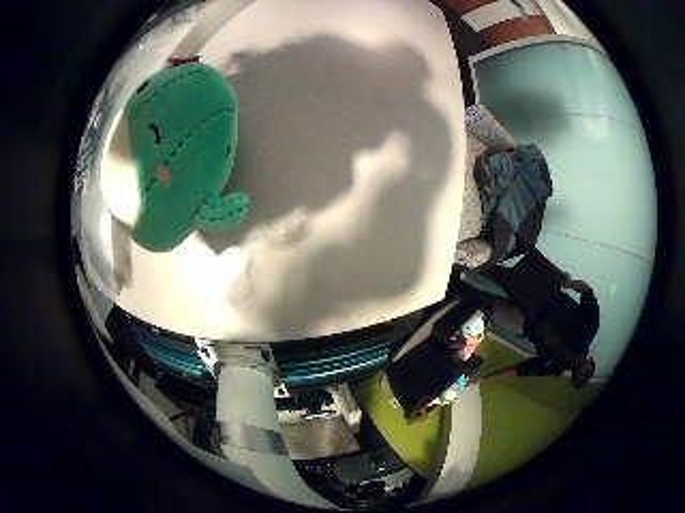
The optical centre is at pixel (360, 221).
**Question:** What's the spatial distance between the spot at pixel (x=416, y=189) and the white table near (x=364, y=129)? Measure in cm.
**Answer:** Approx. 10.1cm

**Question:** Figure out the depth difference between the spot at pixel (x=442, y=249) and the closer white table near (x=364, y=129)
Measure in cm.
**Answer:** Approx. 8.5cm

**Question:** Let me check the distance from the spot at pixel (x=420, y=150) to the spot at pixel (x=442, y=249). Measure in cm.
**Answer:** Approx. 16.1cm

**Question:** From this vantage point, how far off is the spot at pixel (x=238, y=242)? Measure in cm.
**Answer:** Approx. 12.6cm

